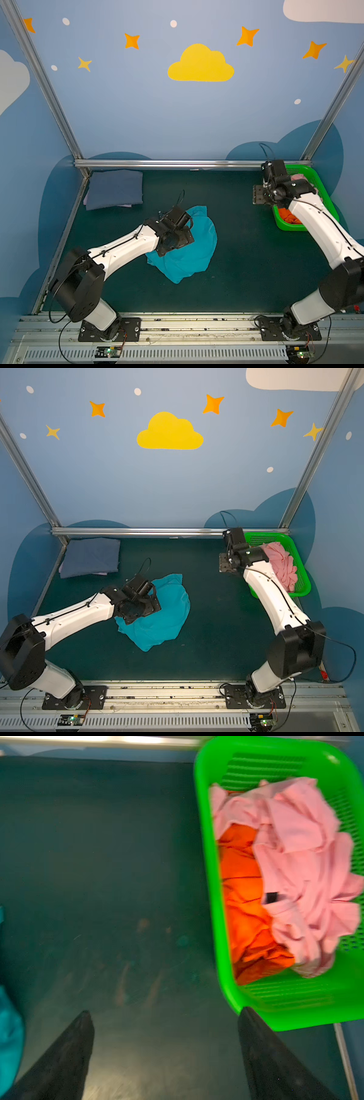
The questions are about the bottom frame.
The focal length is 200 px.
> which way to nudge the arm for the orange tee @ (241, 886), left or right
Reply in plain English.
Aligning the TCP with the orange tee @ (241, 886) requires a shift to the right.
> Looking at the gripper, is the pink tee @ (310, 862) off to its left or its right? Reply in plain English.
To grasp the pink tee @ (310, 862), the jaws have to slide right.
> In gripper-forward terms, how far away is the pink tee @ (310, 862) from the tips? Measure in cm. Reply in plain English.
Measured along the approach axis, the fingertips are short of the pink tee @ (310, 862) by 23.9 centimetres.
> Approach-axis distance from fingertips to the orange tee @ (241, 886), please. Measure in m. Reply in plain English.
The forward offset of the orange tee @ (241, 886) from the gripper's fingertips along the tool axis is 0.229 metres.
